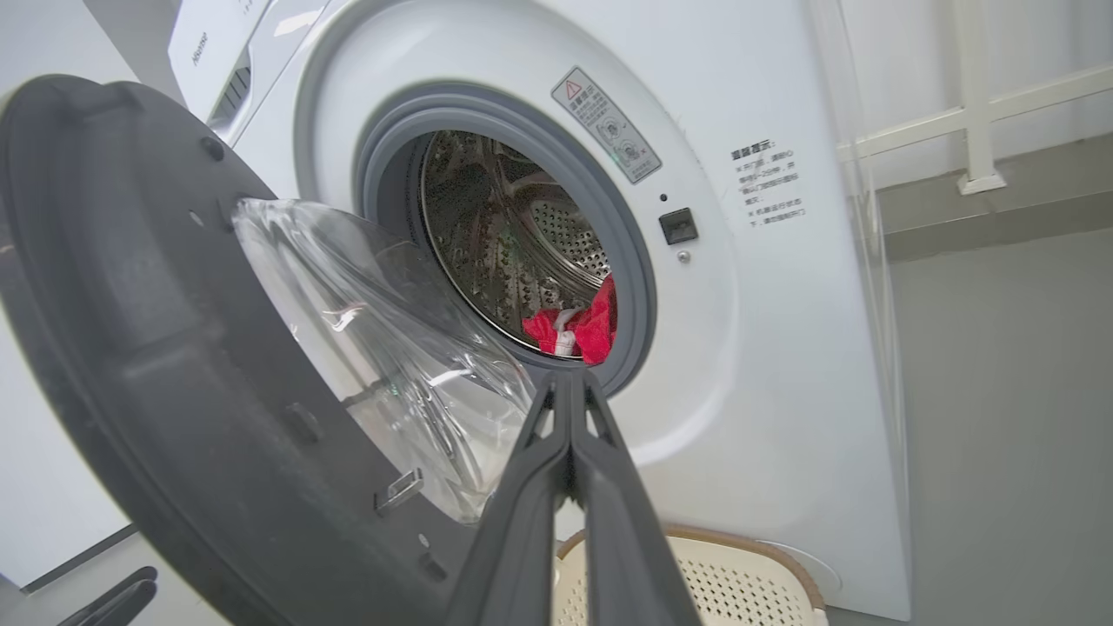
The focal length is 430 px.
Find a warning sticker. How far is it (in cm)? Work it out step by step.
Location: (605, 124)
Opposite edges: (563, 78), (651, 174)
Size in pixels = √((651 − 563)² + (174 − 78)²) = 130 px
Actual size ≈ 8.2 cm
Distance from the camera = focal length × actual size / size in pixels = 430 × 8.2 / 130 = 27.1 cm
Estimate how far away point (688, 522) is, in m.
0.462
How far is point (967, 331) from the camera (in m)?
0.620
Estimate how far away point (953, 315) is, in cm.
65.6
